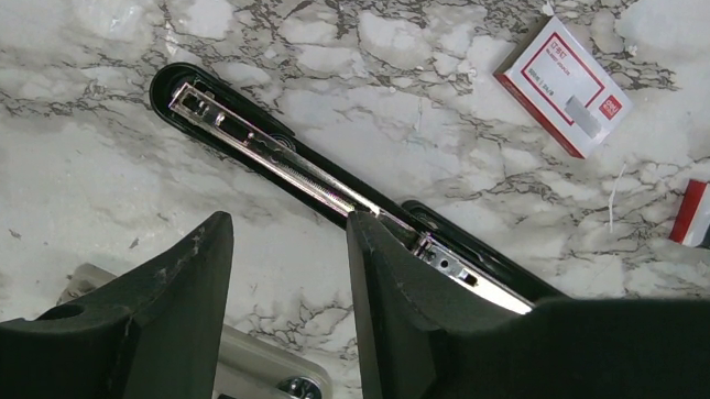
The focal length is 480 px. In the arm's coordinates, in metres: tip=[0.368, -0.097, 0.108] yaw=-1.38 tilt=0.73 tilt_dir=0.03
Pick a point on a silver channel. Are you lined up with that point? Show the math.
Silver channel: at (277, 157)
Where the gripper would land, going straight down: (276, 182)
Offset right in the image ≈ 0.001 m
Offset up in the image ≈ 0.011 m
Image right, in the arm's axes = (cos(yaw), sin(yaw)) = (cos(-1.38), sin(-1.38)) = (0.190, -0.982)
Image up, in the arm's axes = (-sin(yaw), cos(yaw)) = (0.982, 0.190)
Move = offset right × image right + offset up × image up = 0.001 × (0.190, -0.982) + 0.011 × (0.982, 0.190) = (0.011, 0.001) m
Goal = tip + move = (0.368, -0.097) + (0.011, 0.001) = (0.379, -0.096) m
Distance to move = √(0.011² + 0.001²) = 0.011 m
Lined up (within 0.02 m)? 0.011 < 0.02, so yes
